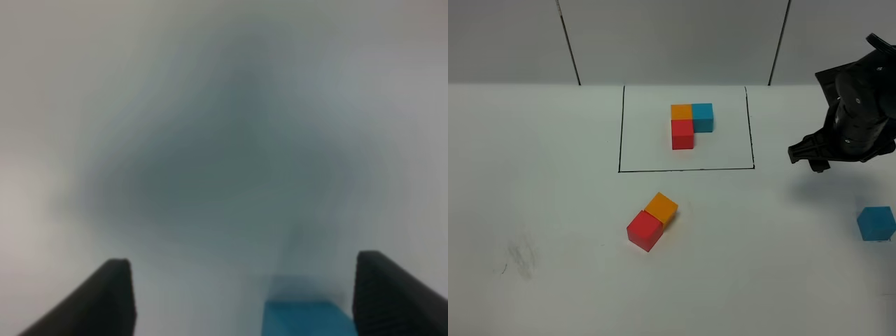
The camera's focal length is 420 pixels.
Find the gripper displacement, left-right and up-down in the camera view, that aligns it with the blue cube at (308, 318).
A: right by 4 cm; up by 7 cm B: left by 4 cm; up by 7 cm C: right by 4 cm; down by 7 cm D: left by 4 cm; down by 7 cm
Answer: C: right by 4 cm; down by 7 cm
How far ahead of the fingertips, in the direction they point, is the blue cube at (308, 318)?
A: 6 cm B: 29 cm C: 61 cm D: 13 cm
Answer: A: 6 cm
